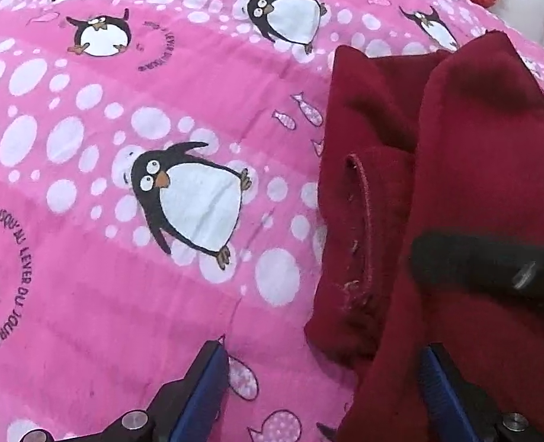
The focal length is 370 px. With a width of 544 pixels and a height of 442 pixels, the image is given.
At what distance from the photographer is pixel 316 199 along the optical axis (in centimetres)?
16.5

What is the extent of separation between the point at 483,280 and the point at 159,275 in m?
0.108

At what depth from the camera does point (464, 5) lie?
28.9 cm

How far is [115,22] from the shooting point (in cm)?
18.0

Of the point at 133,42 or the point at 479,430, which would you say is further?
the point at 133,42

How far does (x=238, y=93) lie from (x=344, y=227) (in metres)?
0.091

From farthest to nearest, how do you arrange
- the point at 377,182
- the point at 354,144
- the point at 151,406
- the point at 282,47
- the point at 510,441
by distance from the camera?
the point at 282,47
the point at 354,144
the point at 377,182
the point at 151,406
the point at 510,441

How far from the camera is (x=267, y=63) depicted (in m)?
0.195

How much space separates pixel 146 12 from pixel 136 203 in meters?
0.135

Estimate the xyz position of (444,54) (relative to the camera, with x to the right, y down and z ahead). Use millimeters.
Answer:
(100, -105, 187)

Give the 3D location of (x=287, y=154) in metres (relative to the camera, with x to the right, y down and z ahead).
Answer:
(0.007, -0.031, 0.172)

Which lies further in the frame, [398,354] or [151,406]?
[398,354]

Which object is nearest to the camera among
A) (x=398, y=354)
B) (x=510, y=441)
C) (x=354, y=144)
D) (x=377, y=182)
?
(x=510, y=441)

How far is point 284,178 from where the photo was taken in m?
0.165

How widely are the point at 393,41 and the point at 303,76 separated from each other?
0.070m

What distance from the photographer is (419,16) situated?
22.9 centimetres

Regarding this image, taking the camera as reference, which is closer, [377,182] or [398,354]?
[398,354]

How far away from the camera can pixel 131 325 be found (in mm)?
116

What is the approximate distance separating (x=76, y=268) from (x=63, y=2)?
19.9 cm

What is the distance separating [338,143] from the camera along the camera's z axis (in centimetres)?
16.0

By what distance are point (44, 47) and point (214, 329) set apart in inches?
6.71

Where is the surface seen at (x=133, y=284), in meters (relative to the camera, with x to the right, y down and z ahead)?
(-0.051, 0.022, 0.124)

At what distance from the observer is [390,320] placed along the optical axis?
0.351 ft
